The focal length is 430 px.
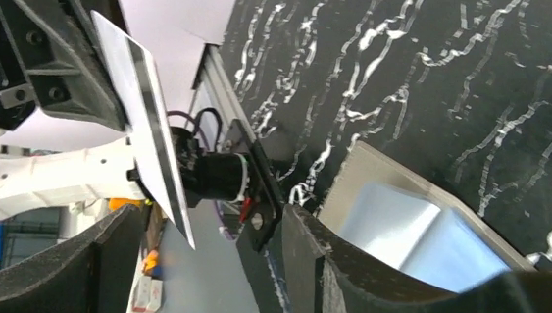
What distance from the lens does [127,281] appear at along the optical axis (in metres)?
0.119

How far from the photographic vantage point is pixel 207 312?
0.634 metres

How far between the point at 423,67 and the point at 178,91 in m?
0.570

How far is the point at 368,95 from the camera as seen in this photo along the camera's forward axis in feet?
1.215

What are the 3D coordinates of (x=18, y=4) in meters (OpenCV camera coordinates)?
(-0.115, -0.068, 0.177)

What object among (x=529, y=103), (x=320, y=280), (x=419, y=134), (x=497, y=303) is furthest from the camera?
(x=419, y=134)

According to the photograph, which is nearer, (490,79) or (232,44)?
(490,79)

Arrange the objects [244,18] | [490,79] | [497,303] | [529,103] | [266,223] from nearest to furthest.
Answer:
[497,303] < [529,103] < [490,79] < [266,223] < [244,18]

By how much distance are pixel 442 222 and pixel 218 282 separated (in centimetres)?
40.6

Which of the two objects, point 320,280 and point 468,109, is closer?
point 320,280

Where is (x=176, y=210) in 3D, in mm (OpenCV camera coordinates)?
(-38, 21, 161)

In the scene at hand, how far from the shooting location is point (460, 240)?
267 mm

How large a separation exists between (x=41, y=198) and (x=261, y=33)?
1.139 ft

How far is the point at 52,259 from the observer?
0.288ft

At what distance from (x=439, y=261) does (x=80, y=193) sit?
38.1cm

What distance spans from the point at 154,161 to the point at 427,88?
225 millimetres

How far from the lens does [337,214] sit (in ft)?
1.068

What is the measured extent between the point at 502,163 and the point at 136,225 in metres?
0.217

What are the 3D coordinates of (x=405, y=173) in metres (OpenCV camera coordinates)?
(0.085, 0.011, 0.293)

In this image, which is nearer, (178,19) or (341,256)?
(341,256)

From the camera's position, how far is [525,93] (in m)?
0.253

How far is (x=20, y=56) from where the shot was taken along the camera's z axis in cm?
20.0

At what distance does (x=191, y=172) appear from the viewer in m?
0.484
